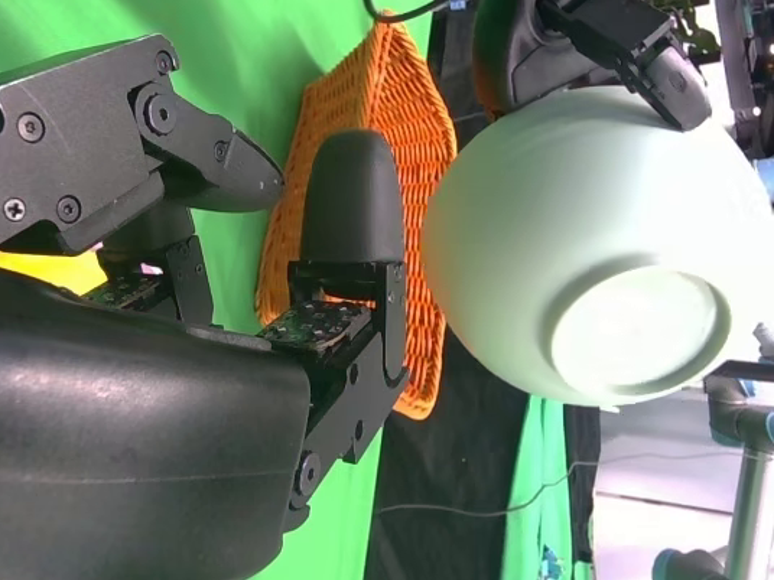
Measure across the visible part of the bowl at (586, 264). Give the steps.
Physical size ≈ 17.3 cm
Edges: (531, 104), (673, 389)
Size in the image = √((673 − 531)² + (389 − 104)²) = 318 px
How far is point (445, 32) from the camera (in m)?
1.226
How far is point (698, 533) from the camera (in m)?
1.476
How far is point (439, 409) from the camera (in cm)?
89.6
